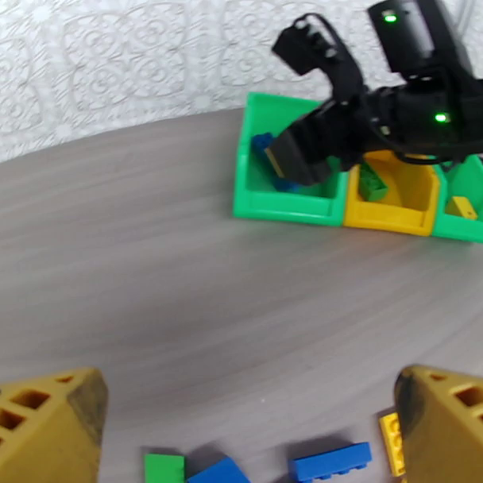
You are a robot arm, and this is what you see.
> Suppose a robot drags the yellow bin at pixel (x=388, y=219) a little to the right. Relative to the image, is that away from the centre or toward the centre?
away from the centre
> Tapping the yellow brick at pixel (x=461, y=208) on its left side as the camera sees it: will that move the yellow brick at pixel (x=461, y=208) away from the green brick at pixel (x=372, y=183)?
yes
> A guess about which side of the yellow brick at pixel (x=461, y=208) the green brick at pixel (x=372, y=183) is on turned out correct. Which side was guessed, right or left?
left
